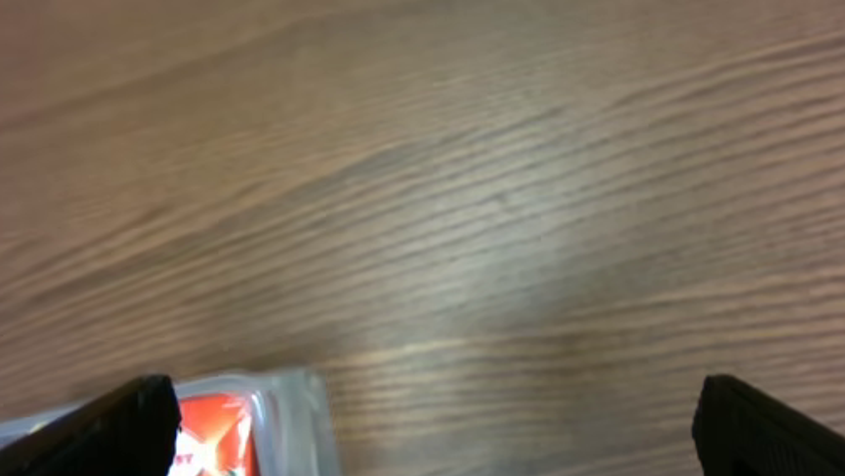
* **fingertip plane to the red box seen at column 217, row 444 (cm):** 12
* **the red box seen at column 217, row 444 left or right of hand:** left
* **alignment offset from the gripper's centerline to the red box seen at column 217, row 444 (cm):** left by 10, then down by 14
